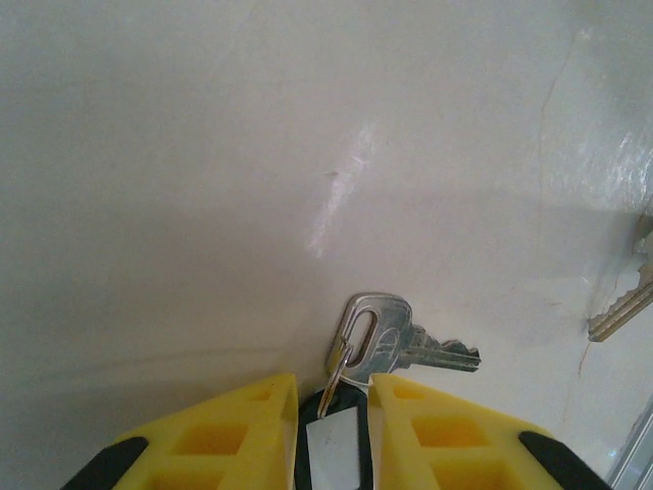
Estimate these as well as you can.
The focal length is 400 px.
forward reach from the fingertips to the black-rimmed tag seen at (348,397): 0.007 meters
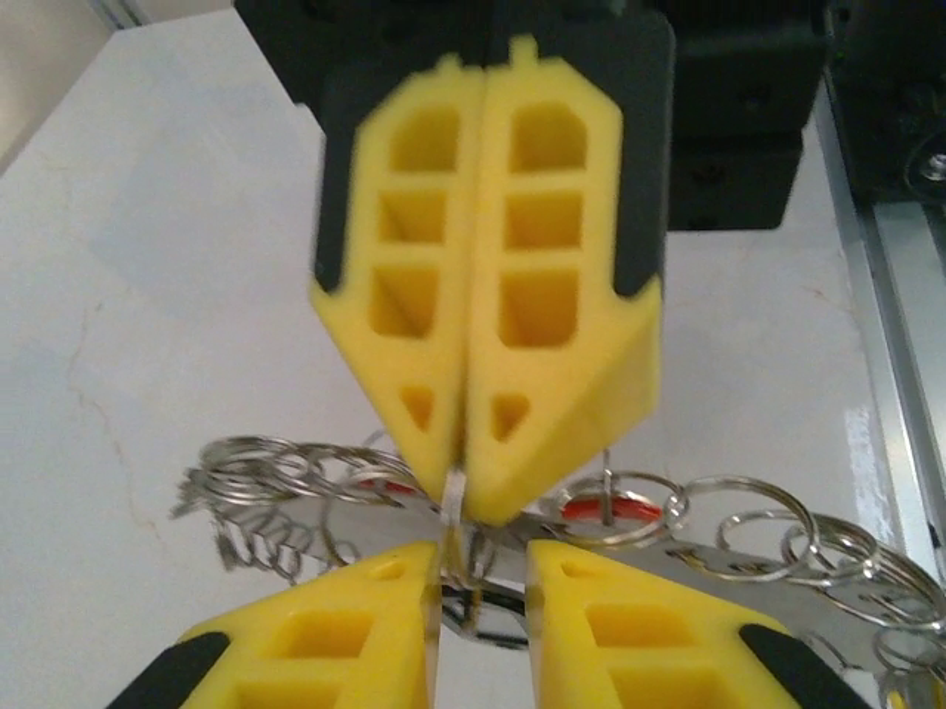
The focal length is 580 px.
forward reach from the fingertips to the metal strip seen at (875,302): 0.188 meters
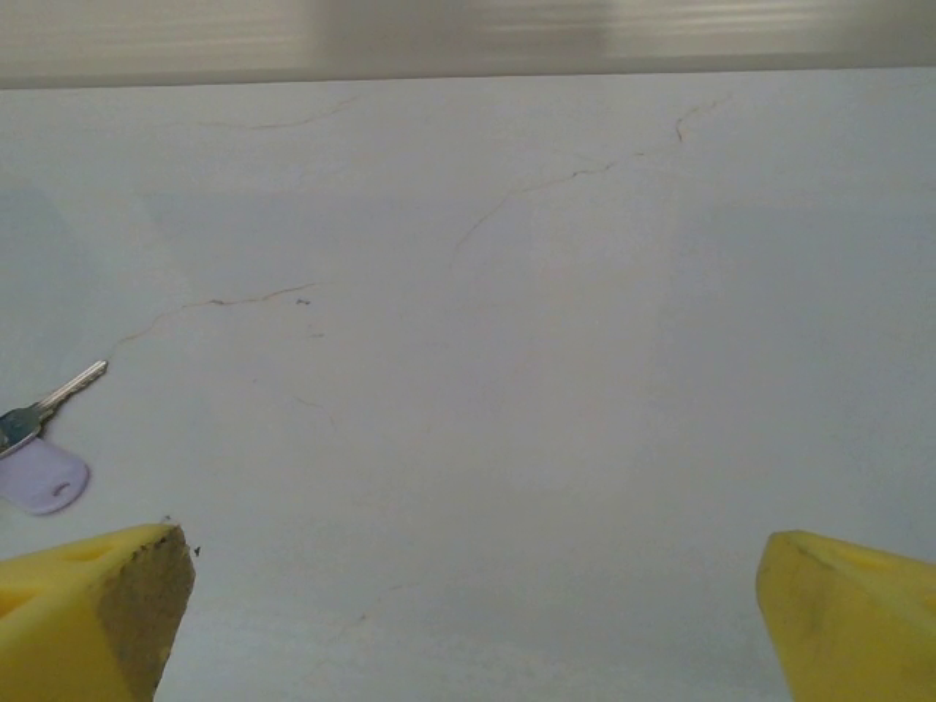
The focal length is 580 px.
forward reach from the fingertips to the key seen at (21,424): 0.117 meters
